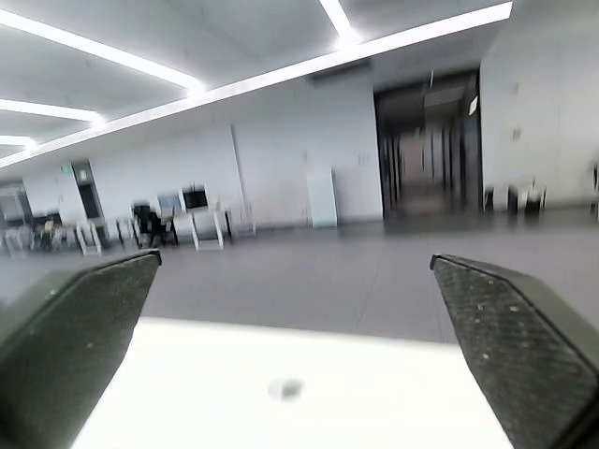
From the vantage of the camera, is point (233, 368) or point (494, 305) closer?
point (494, 305)

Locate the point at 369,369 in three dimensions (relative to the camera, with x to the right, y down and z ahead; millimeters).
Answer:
(108, 195, 432)

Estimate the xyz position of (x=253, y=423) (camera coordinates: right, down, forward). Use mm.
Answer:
(-58, 234, 365)

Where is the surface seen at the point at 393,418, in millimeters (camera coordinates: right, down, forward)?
(115, 214, 342)

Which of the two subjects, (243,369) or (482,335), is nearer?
(482,335)

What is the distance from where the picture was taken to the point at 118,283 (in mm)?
74

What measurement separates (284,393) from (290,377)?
1.32 inches

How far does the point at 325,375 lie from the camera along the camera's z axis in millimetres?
432

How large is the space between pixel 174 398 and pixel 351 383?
0.27 meters

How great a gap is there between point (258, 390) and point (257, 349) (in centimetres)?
10.7

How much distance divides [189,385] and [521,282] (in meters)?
0.50

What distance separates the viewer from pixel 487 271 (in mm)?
70

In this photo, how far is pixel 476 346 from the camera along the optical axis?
7.3cm

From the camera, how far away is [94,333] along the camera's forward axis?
0.06 m

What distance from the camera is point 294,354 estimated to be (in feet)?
1.62

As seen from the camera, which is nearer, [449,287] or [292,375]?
[449,287]

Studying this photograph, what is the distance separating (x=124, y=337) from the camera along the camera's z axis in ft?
0.25

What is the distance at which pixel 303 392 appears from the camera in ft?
1.33

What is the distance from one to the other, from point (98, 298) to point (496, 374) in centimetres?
9.4

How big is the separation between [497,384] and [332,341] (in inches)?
18.70

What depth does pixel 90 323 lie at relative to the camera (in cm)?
6.3

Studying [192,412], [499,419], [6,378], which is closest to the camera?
[6,378]

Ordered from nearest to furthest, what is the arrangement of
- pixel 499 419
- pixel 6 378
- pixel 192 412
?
pixel 6 378
pixel 499 419
pixel 192 412
